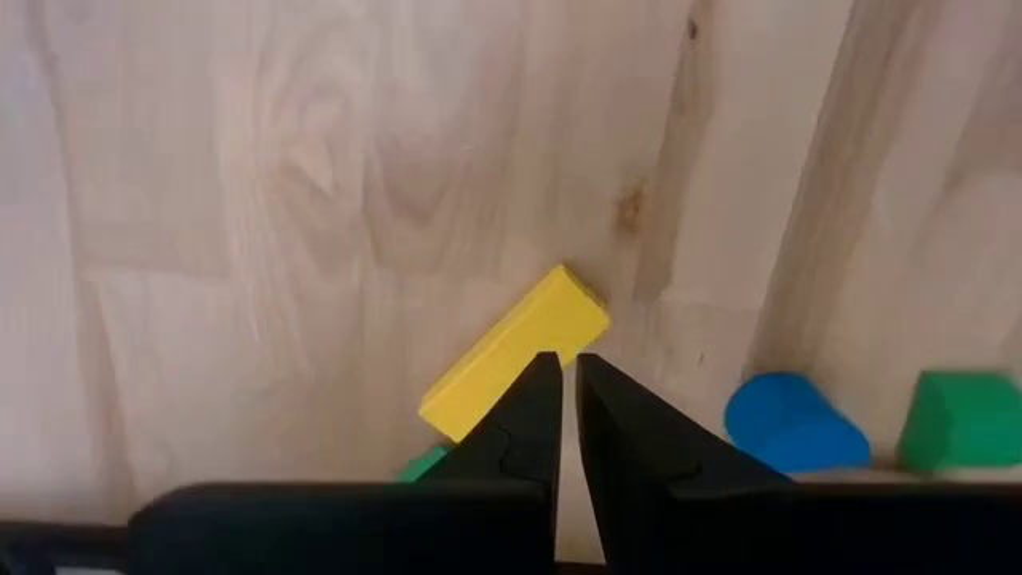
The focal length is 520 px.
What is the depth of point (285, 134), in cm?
15.8
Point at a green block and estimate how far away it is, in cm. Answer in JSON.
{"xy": [958, 419], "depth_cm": 17.7}
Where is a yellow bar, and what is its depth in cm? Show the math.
Position in the image: (503, 360)
Edge pixels: (440, 433), (588, 289)
Apparent size = sqrt((588 - 440)^2 + (433 - 289)^2) = 206 px
Real size ≈ 7.2 cm
Distance from the camera = focal length * real size / apparent size = 520 * 7.2 / 206 = 18.2 cm
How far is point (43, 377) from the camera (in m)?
0.190
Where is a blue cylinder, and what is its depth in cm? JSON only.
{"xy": [794, 424], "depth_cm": 16.3}
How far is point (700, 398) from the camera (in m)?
0.193
